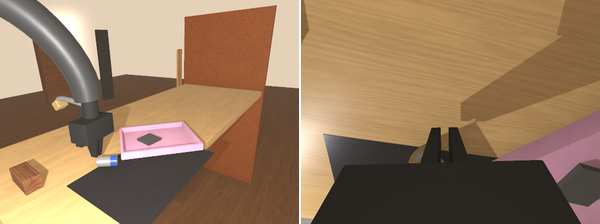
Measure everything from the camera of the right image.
Q: distance between the tile seen at (581, 185) and the surface at (442, 101)? Answer: 7.1 inches.
Q: distance between the surface at (572, 122) and the surface at (403, 126)? Answer: 6.0 inches.
Q: distance between the surface at (523, 110) and the surface at (372, 101)? Answer: 5.1 inches.
Q: distance between the surface at (456, 36) and the surface at (335, 153)? Answer: 6.5 inches.
What's the range from the camera to the tile seen at (581, 185)? Answer: 8.0 inches.
Does the surface at (456, 36) or the surface at (572, 122) sit farther from the camera? Answer: The surface at (572, 122).
In this picture, how far from the camera is the surface at (442, 101)? Answer: 6.1 inches.
